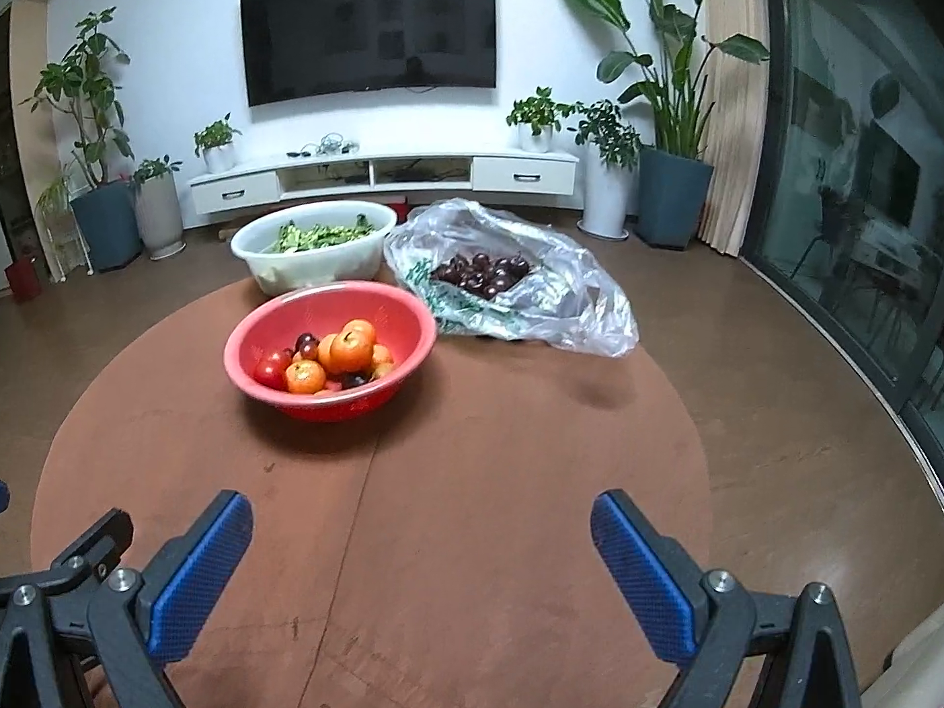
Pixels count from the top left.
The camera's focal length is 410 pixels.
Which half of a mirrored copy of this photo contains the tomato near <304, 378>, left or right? right
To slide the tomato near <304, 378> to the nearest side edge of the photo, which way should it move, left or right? left
